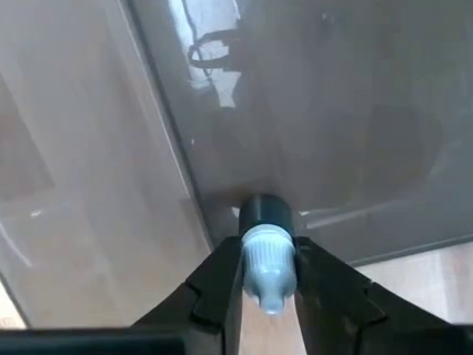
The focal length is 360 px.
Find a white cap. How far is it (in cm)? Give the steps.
Location: (268, 244)
Edges: (266, 224), (272, 315)
Size in the image = sqrt((272 - 266)^2 + (315 - 224)^2) = 91 px
Actual size: about 2.5 cm
Distance = focal length * actual size / size in the image = 360 * 2.5 / 91 = 9.9 cm
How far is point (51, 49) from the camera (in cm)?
11.6
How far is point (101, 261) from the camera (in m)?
0.143
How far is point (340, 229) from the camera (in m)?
0.130
